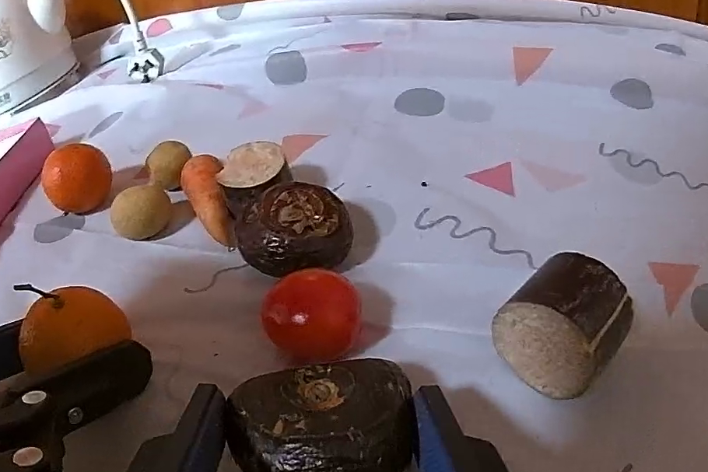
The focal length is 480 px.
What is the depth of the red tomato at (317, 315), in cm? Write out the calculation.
Real span ≈ 2.9 cm
Edge pixels: (261, 315), (359, 315)
Span in the image = 359 - 261 = 98 px
Depth = focal length · real span / span in the image = 480 · 2.9 / 98 = 14.2 cm
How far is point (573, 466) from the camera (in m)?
0.11
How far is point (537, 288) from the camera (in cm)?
11.9
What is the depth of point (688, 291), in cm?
13.9
